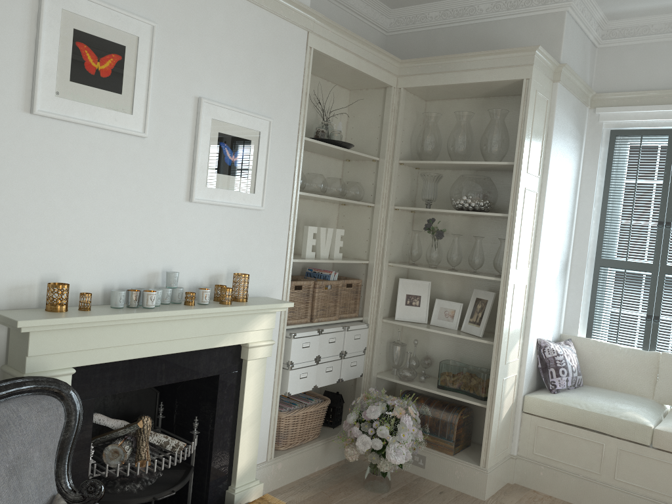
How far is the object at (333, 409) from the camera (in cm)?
415.8
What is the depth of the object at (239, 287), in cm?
298.5
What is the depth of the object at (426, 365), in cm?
429.5
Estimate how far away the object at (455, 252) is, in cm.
406.3
